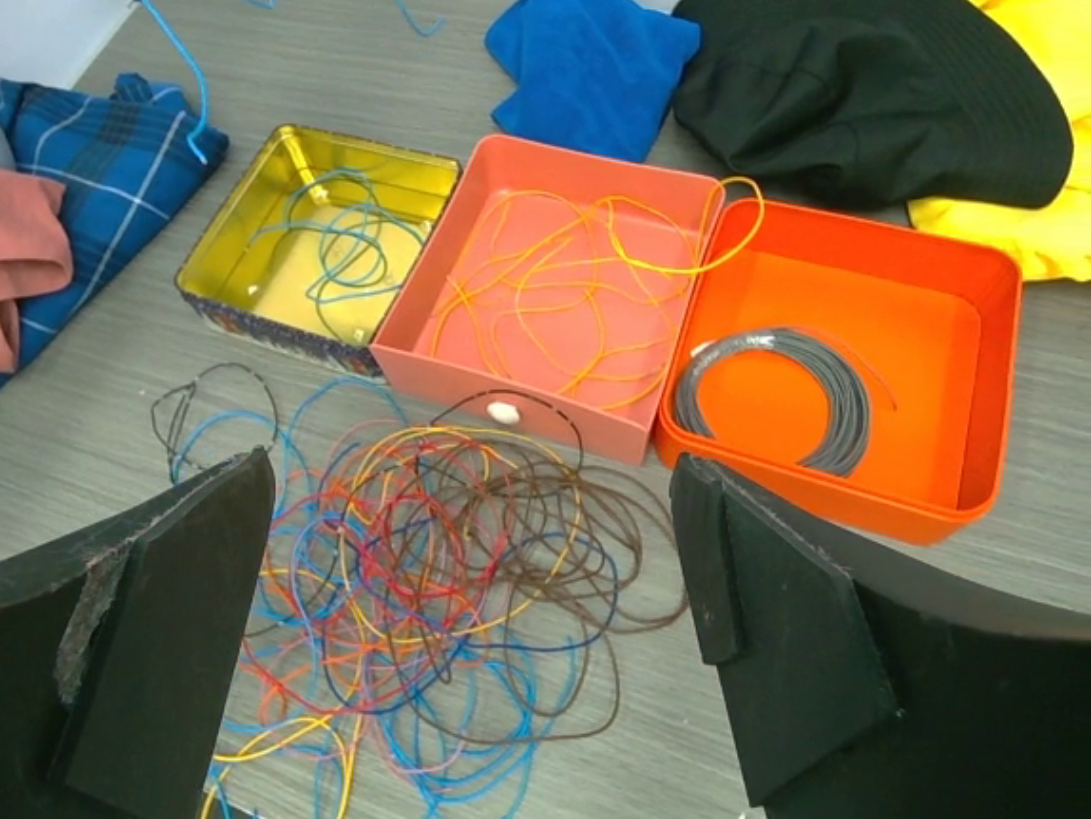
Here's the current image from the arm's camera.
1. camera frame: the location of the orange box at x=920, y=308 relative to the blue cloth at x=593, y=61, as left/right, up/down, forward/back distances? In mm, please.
210 mm right, 208 mm down and 92 mm back.
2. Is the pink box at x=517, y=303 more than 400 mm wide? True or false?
False.
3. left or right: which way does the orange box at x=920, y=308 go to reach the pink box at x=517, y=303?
Left.
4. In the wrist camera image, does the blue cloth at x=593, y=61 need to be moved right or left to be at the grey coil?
Right.
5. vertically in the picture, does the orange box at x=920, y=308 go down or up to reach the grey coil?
Down.
